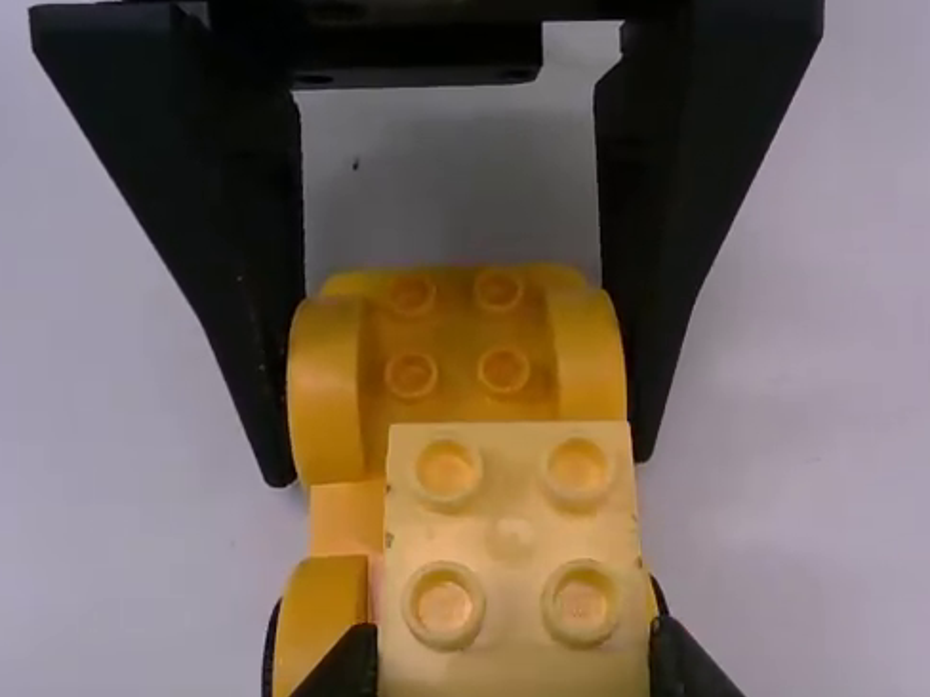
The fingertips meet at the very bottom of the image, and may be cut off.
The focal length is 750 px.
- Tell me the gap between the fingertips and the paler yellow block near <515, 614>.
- Something like 0.4 inches.
